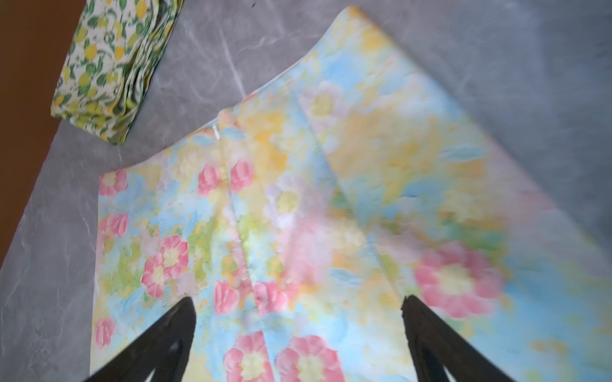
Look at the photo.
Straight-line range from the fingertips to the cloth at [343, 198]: 0.12 metres.
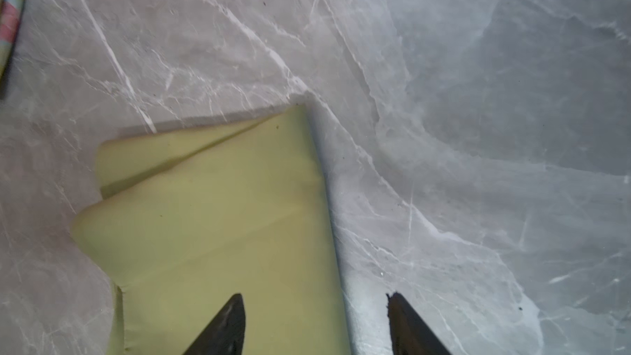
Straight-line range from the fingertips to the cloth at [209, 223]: 0.13 metres.
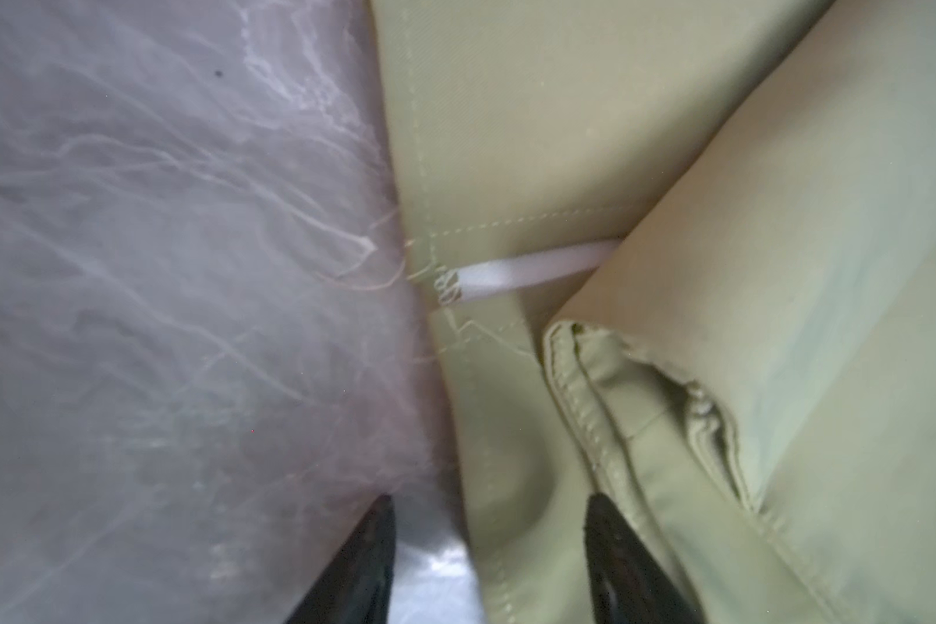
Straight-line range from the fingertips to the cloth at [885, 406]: 0.13 metres.
